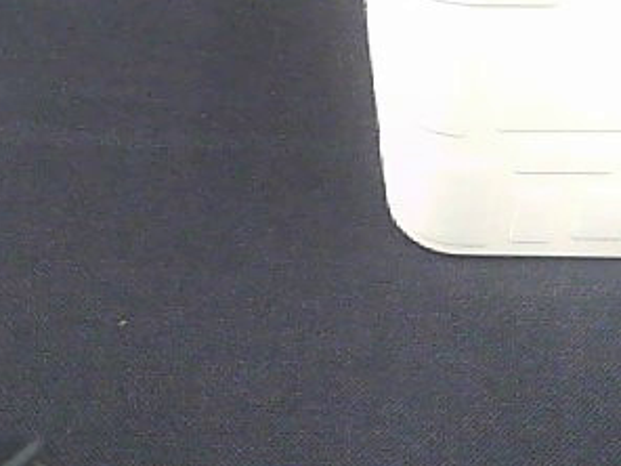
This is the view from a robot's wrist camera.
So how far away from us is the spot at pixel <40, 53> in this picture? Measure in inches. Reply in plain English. The spot at pixel <40, 53> is at a depth of 21.4 inches.
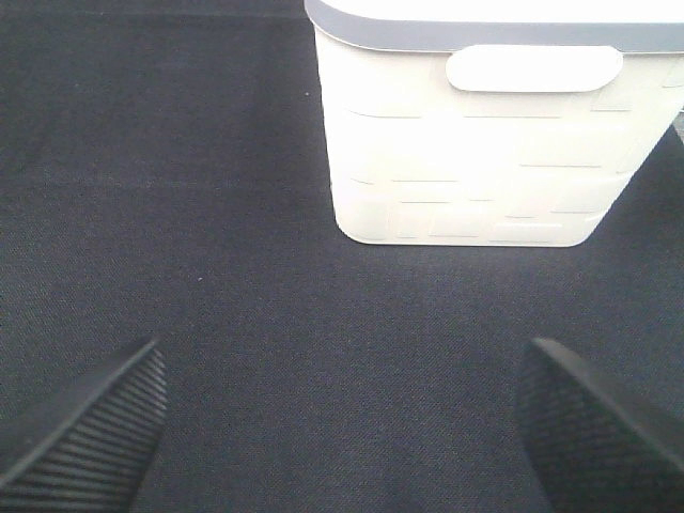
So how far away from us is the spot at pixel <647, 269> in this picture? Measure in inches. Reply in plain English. The spot at pixel <647, 269> is at a depth of 17.5 inches.
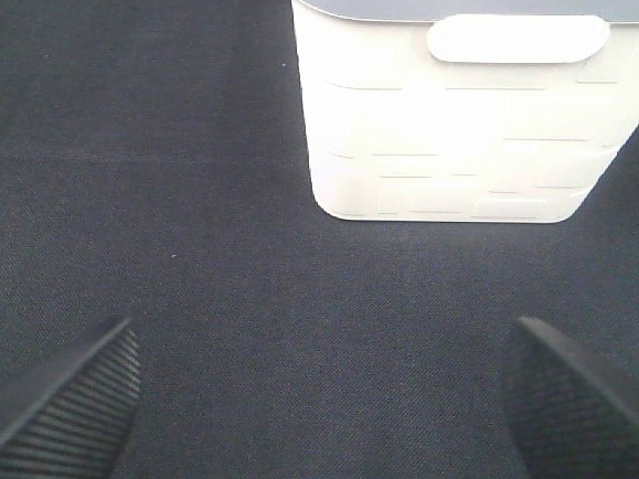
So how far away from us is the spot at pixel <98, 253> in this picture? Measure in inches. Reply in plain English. The spot at pixel <98, 253> is at a depth of 17.0 inches.
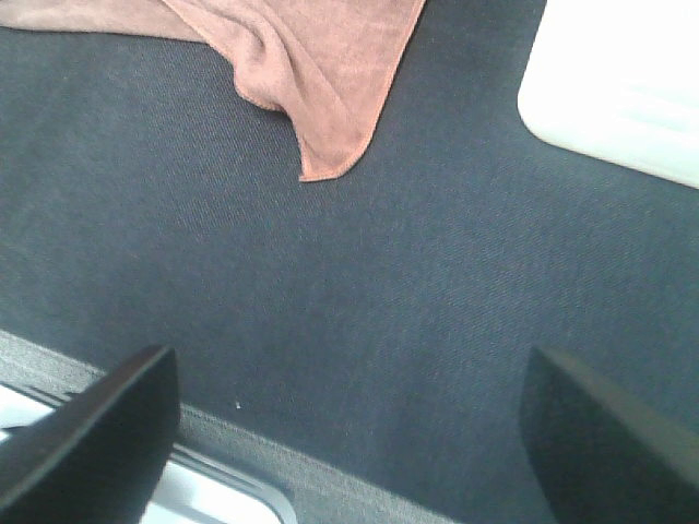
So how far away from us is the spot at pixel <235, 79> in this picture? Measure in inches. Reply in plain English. The spot at pixel <235, 79> is at a depth of 14.4 inches.
